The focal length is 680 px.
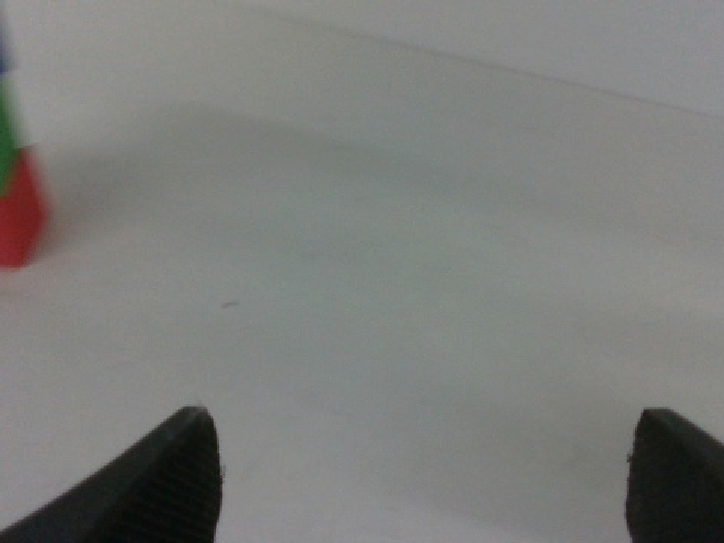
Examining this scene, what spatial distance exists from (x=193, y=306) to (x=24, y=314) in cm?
8.9

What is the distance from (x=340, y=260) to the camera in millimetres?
436

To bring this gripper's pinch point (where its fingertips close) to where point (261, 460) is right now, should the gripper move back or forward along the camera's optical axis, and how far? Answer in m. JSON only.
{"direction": "forward", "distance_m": 0.217}

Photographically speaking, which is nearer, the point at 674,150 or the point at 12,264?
the point at 12,264

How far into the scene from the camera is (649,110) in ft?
2.004

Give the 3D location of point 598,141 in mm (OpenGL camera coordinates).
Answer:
(199, 110, -568)

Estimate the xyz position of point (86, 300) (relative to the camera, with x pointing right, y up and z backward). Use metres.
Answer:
(-0.155, -0.017, -0.395)

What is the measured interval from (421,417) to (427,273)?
0.352ft

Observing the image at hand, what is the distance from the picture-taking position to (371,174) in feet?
1.652

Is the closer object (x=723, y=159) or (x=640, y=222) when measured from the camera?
(x=640, y=222)

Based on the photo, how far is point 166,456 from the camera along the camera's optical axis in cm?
9.5

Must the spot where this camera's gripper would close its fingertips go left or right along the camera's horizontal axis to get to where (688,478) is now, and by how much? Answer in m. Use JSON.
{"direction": "right", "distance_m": 0.035}

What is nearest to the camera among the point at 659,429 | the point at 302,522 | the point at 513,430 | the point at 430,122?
the point at 659,429

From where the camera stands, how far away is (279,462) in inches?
13.21

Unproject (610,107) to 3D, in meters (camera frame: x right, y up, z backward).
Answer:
(0.224, 0.147, -0.608)

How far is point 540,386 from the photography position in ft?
1.253

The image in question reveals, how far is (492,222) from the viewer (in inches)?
18.86

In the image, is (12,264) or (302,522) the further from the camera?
(12,264)

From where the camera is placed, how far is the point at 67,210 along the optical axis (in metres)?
0.443

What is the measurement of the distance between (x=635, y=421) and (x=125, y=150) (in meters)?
0.380

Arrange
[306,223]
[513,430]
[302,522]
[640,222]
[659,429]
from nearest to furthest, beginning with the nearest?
[659,429]
[302,522]
[513,430]
[306,223]
[640,222]

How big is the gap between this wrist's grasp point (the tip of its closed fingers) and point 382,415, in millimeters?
245

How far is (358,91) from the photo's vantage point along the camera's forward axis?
58.0cm

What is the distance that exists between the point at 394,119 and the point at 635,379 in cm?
28.2

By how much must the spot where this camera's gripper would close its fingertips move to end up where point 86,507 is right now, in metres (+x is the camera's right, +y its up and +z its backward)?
(-0.044, 0.004, 0.036)

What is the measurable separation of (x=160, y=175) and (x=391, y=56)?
0.257 m
